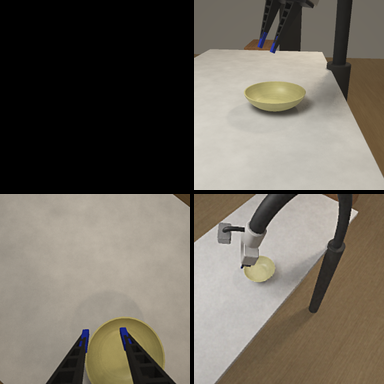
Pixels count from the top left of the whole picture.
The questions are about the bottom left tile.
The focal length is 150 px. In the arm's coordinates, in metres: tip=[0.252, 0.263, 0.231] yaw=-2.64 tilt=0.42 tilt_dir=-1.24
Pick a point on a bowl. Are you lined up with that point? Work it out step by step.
Bowl: pixel (112, 353)
Spot straight below the gripper: (98, 325)
Gap right in the image ≈ 0.025 m
Gap up in the image ≈ -0.055 m
Image right, in the arm's axes = (cos(yaw), sin(yaw)) = (cos(-2.64), sin(-2.64)) = (-0.877, -0.481)
Image up, in the arm's axes = (-sin(yaw), cos(yaw)) = (0.481, -0.877)
Move = gap right × image right + gap up × image up = 0.025 × (-0.877, -0.481) + (-0.055) × (0.481, -0.877) = (-0.048, 0.036) m
Target = tip + move = (0.252, 0.263) + (-0.048, 0.036) = (0.204, 0.299) m
Distance to move = √((-0.048)² + 0.036²) = 0.060 m
Lined up (within 0.02 m)? 0.060 ≥ 0.02, so no
